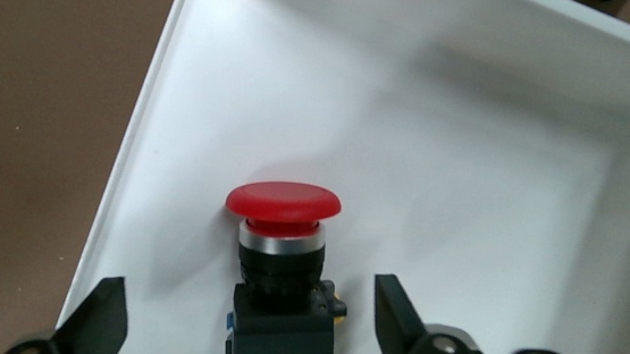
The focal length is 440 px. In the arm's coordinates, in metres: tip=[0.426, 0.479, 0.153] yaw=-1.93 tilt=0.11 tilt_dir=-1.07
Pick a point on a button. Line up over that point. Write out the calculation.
Button: pixel (282, 250)
Where the gripper would land: (249, 284)
Gap right in the image ≈ 0.011 m
Gap up in the image ≈ 0.019 m
Image right, in the arm's axes = (cos(yaw), sin(yaw)) = (cos(-1.93), sin(-1.93)) = (-0.352, -0.936)
Image up, in the arm's axes = (-sin(yaw), cos(yaw)) = (0.936, -0.352)
Move = gap right · image right + gap up · image up = 0.011 · (-0.352, -0.936) + 0.019 · (0.936, -0.352) = (0.014, -0.017) m
Goal = tip + move = (0.426, 0.479) + (0.014, -0.017) = (0.440, 0.462) m
Length of the move = √(0.014² + (-0.017)²) = 0.022 m
Lined up before the move (within 0.02 m)? 0.022 ≥ 0.02, so no
